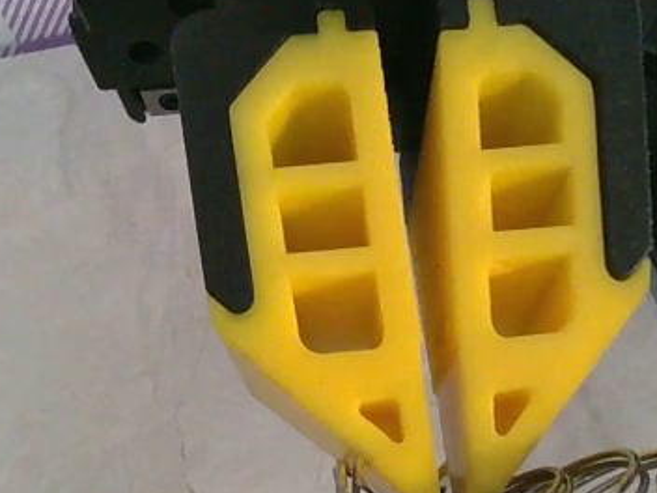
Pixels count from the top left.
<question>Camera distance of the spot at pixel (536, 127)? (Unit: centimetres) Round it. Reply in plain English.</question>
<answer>The image puts the spot at pixel (536, 127) at a depth of 10cm.</answer>
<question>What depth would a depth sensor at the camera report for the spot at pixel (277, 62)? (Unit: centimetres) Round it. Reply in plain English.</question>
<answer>The depth at the spot at pixel (277, 62) is 9cm.</answer>
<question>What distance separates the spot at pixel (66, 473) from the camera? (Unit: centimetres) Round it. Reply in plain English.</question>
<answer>The image puts the spot at pixel (66, 473) at a depth of 36cm.</answer>
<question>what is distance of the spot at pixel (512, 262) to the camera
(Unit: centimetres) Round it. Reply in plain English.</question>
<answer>In this image, the depth of the spot at pixel (512, 262) is roughly 9cm.</answer>
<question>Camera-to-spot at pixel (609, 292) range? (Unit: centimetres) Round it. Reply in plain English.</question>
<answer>The spot at pixel (609, 292) is at a depth of 9cm.</answer>
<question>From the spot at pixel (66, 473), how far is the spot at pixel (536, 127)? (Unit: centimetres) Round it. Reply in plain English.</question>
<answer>The spot at pixel (66, 473) and the spot at pixel (536, 127) are 33cm apart.</answer>
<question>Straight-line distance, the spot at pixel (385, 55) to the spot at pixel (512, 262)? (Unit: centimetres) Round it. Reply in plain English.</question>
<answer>A string stretched from the spot at pixel (385, 55) to the spot at pixel (512, 262) would measure 5cm.</answer>
